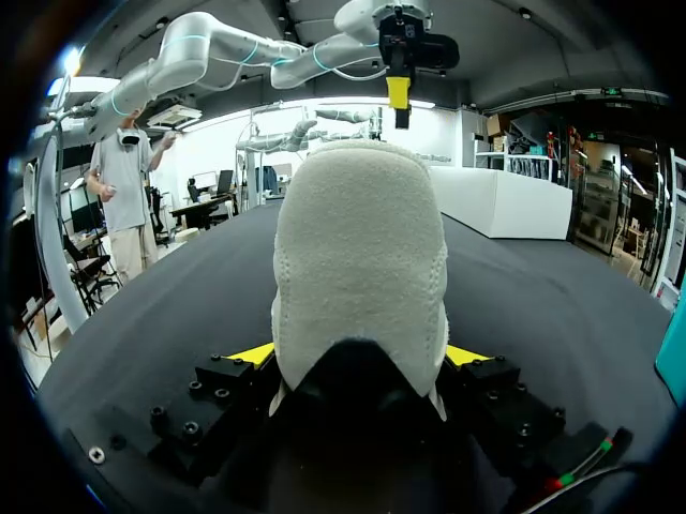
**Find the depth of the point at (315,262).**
The depth is 0.072m.

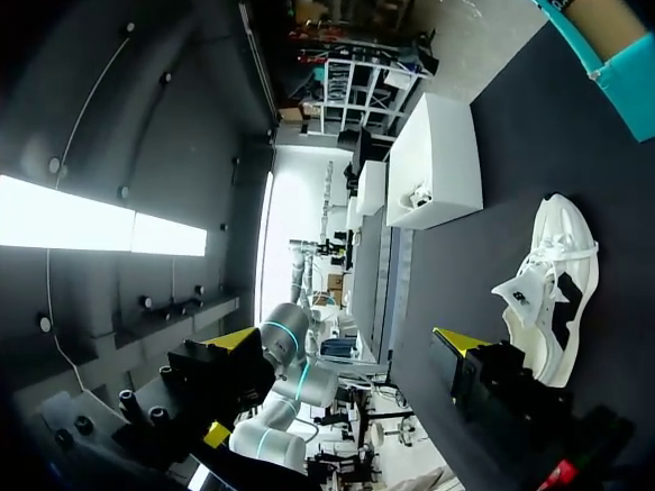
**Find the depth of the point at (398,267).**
The depth is 1.140m.

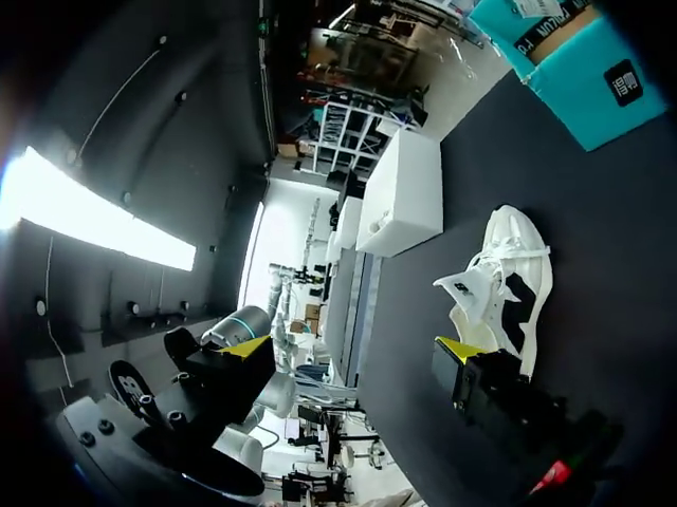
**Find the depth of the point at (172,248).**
The depth is 1.643m.

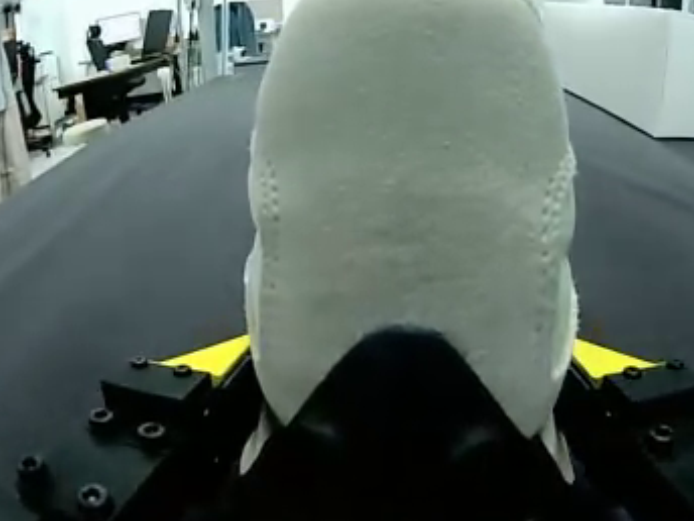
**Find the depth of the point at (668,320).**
The depth is 0.146m.

